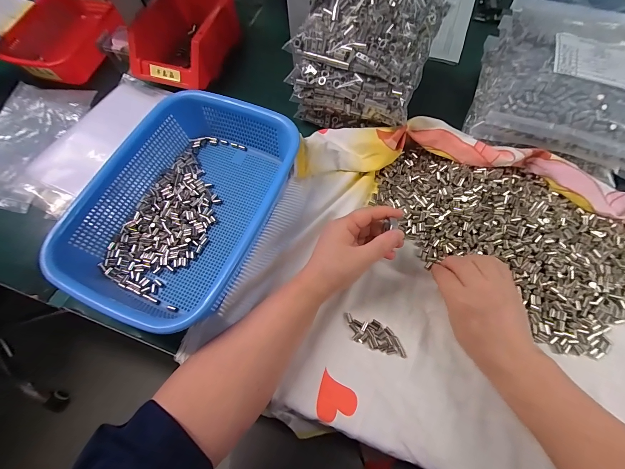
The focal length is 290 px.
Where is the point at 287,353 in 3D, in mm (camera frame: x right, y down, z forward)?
(-25, 121, 295)

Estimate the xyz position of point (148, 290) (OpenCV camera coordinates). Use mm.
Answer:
(-196, 67, 346)

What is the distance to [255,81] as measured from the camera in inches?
21.79

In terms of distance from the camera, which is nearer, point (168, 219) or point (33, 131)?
point (168, 219)

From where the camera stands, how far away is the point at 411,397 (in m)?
0.307

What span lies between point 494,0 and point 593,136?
38.7 cm

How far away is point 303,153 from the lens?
39.1 centimetres

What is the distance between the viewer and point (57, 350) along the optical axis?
1.154 metres

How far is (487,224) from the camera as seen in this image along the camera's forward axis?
1.175ft

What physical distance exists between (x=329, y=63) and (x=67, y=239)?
367 mm

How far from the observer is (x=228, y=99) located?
14.86 inches

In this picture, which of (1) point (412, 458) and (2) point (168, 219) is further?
(2) point (168, 219)

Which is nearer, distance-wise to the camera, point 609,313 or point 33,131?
point 609,313

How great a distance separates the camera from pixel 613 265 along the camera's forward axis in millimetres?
349

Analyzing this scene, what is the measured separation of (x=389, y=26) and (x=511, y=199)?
0.830 feet

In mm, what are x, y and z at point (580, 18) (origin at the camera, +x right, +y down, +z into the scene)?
(336, -271, 369)

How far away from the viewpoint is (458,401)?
0.308 metres

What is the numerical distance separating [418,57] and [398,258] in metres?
0.258

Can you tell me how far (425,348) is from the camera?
0.328m

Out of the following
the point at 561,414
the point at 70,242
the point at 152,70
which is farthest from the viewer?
the point at 152,70

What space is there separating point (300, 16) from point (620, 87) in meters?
0.380

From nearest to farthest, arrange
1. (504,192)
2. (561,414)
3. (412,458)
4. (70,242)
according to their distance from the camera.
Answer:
(561,414)
(412,458)
(70,242)
(504,192)

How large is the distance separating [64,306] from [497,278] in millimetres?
489
